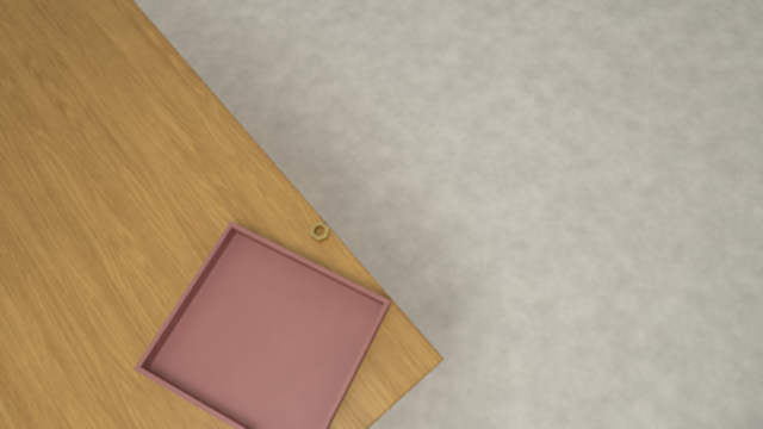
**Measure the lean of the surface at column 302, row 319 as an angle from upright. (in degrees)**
90

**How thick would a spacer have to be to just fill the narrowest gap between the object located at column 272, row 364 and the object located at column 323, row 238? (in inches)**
1.3

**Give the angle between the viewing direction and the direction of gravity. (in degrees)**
22

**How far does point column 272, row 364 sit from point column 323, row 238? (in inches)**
7.2

